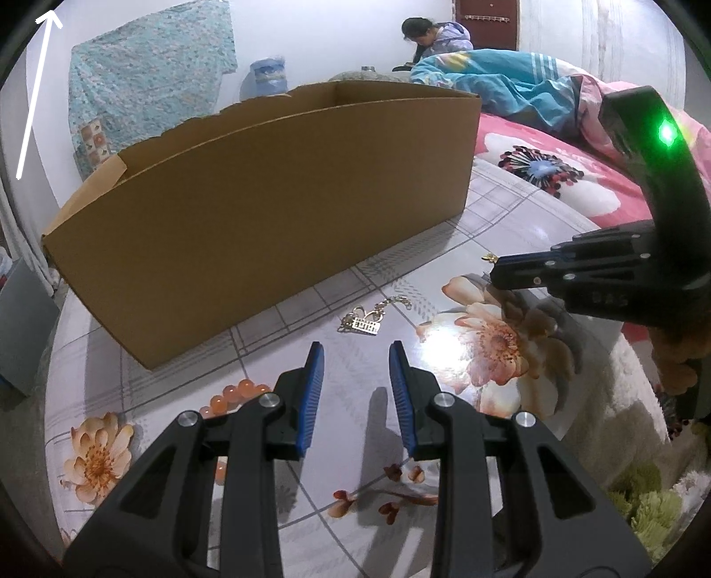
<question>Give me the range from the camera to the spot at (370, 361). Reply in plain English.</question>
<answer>The spot at (370, 361) is at a depth of 0.15 m.</answer>
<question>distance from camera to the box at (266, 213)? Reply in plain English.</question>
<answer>From the lens, the box at (266, 213) is about 0.13 m away.</answer>
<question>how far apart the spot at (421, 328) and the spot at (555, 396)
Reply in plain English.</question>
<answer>A straight line from the spot at (421, 328) to the spot at (555, 396) would be 0.10 m long.</answer>
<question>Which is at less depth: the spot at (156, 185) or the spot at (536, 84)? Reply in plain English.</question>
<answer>Of the spot at (156, 185) and the spot at (536, 84), nearest the camera position is the spot at (156, 185).</answer>
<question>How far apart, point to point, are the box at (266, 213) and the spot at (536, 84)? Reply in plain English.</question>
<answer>The segment joining the box at (266, 213) and the spot at (536, 84) has a length of 0.83 m.</answer>
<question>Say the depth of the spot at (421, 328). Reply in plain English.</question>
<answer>Looking through the camera, the spot at (421, 328) is about 0.16 m away.</answer>
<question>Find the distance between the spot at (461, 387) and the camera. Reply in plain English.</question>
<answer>Along the camera's viewing axis, the spot at (461, 387) is 0.13 m out.</answer>
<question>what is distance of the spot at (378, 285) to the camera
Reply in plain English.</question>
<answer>The depth at the spot at (378, 285) is 0.19 m.</answer>
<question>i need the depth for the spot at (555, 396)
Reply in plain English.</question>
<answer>The range from the camera to the spot at (555, 396) is 0.12 m.</answer>
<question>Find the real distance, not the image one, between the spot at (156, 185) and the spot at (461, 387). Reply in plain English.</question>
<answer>The distance of the spot at (156, 185) from the spot at (461, 387) is about 0.18 m.</answer>
